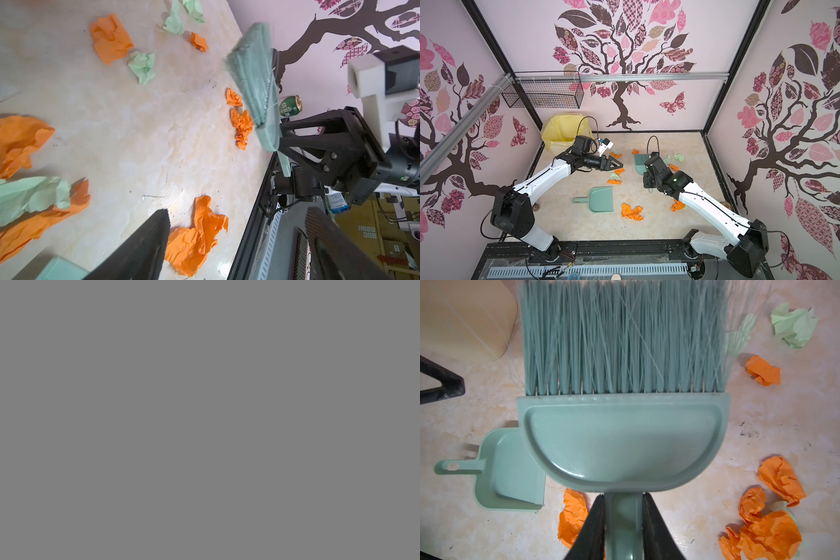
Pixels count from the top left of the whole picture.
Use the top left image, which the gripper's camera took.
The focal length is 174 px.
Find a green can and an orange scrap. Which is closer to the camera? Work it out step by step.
Green can: pixel (290, 106), depth ≈ 54.9 cm
Orange scrap: pixel (195, 238), depth ≈ 29.5 cm
Depths: 29.5 < 54.9
Closer to the camera: orange scrap
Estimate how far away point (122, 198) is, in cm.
23.5
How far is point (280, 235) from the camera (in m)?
0.522
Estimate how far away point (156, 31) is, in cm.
33.4
